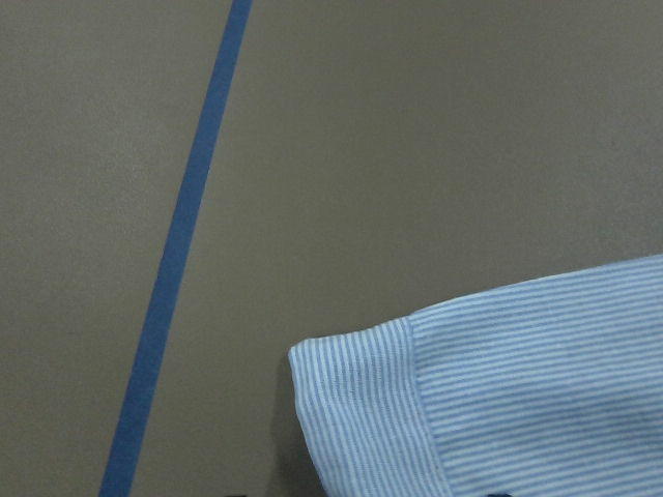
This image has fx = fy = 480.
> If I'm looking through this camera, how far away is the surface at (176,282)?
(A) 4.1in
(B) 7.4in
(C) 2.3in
(B)
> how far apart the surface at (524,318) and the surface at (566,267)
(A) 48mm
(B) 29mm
(B)
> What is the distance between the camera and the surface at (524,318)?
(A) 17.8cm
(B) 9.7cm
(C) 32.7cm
(A)
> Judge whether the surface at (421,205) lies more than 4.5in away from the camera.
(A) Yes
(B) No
(A)
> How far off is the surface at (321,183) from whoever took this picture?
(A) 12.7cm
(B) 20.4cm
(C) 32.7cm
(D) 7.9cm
(B)
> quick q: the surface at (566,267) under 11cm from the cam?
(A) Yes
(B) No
(B)
